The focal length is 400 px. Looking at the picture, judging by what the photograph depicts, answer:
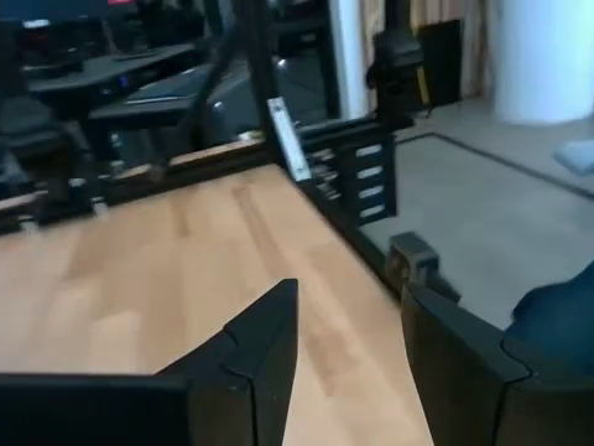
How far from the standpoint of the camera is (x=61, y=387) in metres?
0.036

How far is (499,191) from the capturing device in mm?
1801

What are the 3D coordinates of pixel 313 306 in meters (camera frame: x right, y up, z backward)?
(0.016, -0.080, -0.381)

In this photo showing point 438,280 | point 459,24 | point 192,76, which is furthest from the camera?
point 459,24

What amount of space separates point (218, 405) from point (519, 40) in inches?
112.78

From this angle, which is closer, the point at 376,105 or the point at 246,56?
the point at 246,56

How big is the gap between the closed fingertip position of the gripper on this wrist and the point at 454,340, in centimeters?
3.9

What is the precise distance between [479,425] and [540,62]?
111.80 inches

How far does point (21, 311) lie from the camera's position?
0.438m

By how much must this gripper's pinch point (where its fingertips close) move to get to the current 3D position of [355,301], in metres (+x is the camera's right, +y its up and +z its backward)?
(0.043, -0.055, -0.270)

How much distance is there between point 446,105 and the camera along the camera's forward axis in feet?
9.729

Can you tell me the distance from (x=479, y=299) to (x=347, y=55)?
1460 millimetres

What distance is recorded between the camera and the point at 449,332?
7.5cm

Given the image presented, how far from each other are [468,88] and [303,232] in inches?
114.41

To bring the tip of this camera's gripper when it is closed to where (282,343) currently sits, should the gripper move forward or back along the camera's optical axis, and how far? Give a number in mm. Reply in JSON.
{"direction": "back", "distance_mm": 30}

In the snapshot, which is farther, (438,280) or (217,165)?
(217,165)

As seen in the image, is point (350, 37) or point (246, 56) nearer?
point (246, 56)

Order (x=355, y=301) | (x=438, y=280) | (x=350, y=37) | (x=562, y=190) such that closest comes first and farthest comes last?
(x=438, y=280) → (x=355, y=301) → (x=562, y=190) → (x=350, y=37)

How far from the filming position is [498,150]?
2.205m

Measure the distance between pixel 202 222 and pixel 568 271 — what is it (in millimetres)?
1259

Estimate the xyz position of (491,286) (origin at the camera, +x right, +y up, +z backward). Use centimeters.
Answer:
(63.3, -20.7, -127.5)

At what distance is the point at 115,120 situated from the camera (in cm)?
91.8

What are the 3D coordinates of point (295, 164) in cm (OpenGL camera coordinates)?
(-0.2, 8.9, -61.0)

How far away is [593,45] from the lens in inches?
87.62

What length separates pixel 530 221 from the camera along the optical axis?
5.111 ft

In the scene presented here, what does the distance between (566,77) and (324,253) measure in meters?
2.599

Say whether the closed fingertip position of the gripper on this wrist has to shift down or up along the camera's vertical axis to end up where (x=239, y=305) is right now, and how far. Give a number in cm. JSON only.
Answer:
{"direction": "down", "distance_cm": 6.1}
